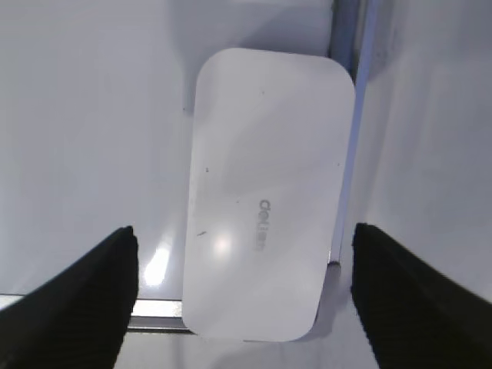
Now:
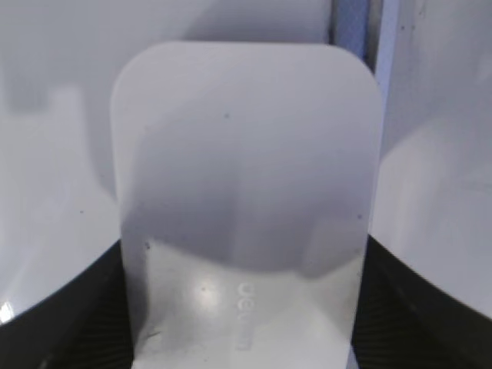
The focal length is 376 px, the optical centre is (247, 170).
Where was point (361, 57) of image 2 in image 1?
[347, 69]
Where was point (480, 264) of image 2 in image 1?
[434, 237]
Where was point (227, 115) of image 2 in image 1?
[262, 94]
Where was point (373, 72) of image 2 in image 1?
[353, 79]
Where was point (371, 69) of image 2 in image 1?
[352, 77]
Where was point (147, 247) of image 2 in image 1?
[206, 171]
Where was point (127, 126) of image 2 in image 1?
[201, 95]
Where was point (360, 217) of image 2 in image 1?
[339, 166]
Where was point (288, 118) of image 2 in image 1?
[299, 99]
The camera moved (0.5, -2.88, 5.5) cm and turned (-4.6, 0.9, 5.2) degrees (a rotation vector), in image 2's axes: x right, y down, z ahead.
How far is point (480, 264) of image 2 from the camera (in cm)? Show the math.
Match in image 1: (434, 237)
Lens distortion: small
With the camera's turn undone = (434, 237) rotated by (4.6, -0.9, -5.2) degrees = (429, 189)
Shift in y = 189 − 264 = -75 px
Pixels from centre = 189 − 170 = 19 px
Depth = (focal length × move down − pixels from centre × move ahead) ÷ shift = (376 × (-2.88) − 19 × 5.5) ÷ (-75) = (-1082.88 − 104.5) ÷ (-75) = -1187.38 ÷ (-75) = 15.8 cm
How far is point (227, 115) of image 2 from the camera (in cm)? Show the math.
Match in image 1: (262, 94)
Lens distortion: small
With the camera's turn undone = (262, 94) rotated by (4.6, -0.9, -5.2) degrees = (248, 61)
Shift in y = 61 − 115 = -54 px
Pixels from centre = 61 − 170 = -109 px
Depth = (focal length × move down − pixels from centre × move ahead) ÷ shift = (376 × (-2.88) − (-109) × 5.5) ÷ (-54) = (-1082.88 − (-599.5)) ÷ (-54) = -483.38 ÷ (-54) = 9.0 cm
